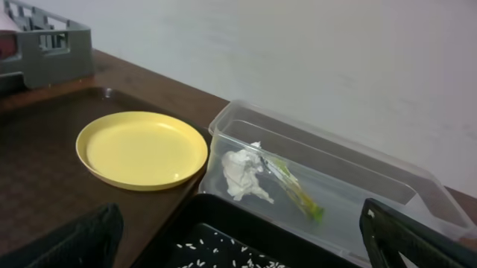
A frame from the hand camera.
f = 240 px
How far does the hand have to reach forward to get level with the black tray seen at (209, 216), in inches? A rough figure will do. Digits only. 6
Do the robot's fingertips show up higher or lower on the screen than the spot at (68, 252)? higher
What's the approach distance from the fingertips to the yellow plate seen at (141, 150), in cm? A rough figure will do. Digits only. 25
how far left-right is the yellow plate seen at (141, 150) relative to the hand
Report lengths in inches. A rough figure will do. left by 6
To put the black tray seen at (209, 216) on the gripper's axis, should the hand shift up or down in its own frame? down
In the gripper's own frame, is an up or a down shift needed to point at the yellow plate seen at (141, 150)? down
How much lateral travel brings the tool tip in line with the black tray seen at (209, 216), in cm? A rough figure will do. left by 3
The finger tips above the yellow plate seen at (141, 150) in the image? no
